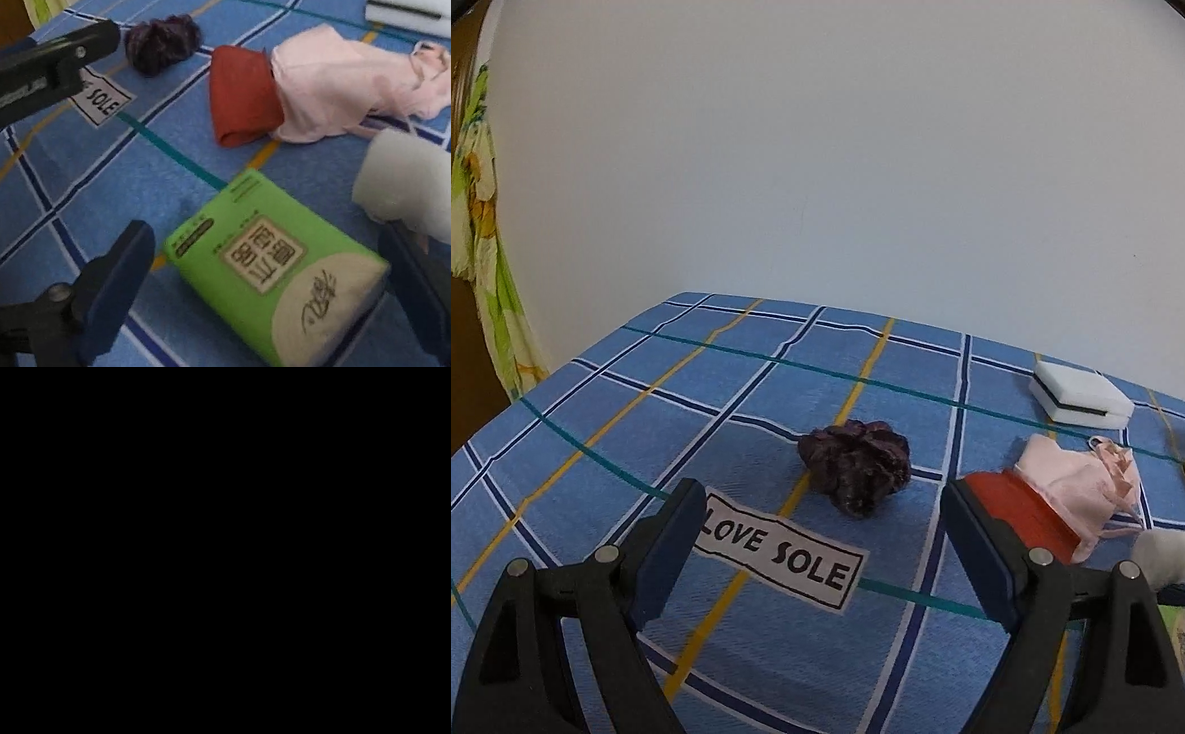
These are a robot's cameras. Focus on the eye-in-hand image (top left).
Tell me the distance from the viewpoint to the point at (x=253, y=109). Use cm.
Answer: 15.3 centimetres.
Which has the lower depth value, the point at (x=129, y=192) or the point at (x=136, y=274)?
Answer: The point at (x=136, y=274).
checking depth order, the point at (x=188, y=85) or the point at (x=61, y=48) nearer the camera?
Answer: The point at (x=61, y=48).
